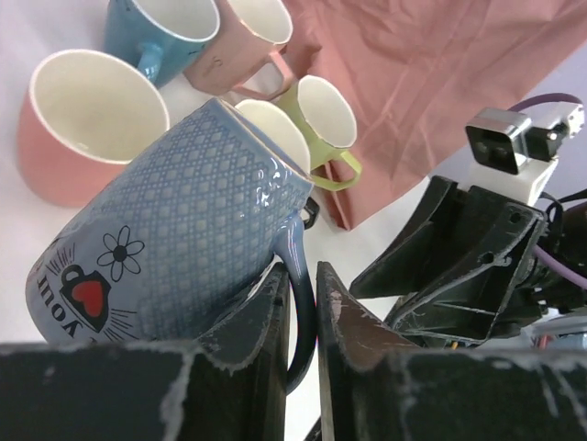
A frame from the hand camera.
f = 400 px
Depth of pixel (293, 169) from the viewer? -> 13 cm.
Depth reading at pixel (451, 105)? -> 47 cm.
Tell me the distance from the viewpoint to pixel (249, 57). -> 39 cm.
